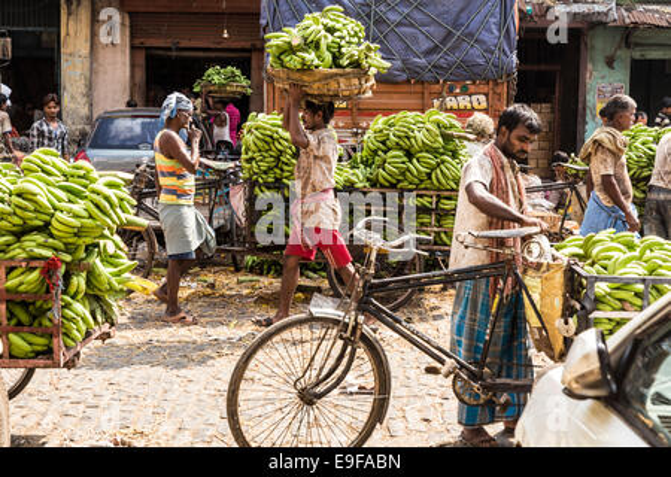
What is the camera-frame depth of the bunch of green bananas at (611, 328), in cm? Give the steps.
Edges: (593, 320), (627, 321)
Real span parallel to the image plane ≈ 16.4 cm
Span in the image = √((627 - 593)² + (321 - 320)²) = 34 px
Focal length ≈ 840 px
Distance from the camera = focal length · real span / span in the image = 840 · 16.4 / 34 = 405.2 cm
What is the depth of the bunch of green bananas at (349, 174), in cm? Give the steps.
Edges: (334, 176), (366, 176)
Real span parallel to the image plane ≈ 31.2 cm
Span in the image = 366 - 334 = 32 px
Distance from the camera = focal length · real span / span in the image = 840 · 31.2 / 32 = 819.0 cm
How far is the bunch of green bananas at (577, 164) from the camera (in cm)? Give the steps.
Edges: (576, 153), (577, 178)
Real span parallel to the image plane ≈ 28.7 cm
Span in the image = √((577 - 576)² + (178 - 153)²) = 25 px
Distance from the camera = focal length · real span / span in the image = 840 · 28.7 / 25 = 964.3 cm
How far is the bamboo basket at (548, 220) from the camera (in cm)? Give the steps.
Edges: (530, 213), (561, 217)
Real span parallel to the image plane ≈ 33.7 cm
Span in the image = √((561 - 530)² + (217 - 213)²) = 31 px
Distance from the camera = focal length · real span / span in the image = 840 · 33.7 / 31 = 913.2 cm
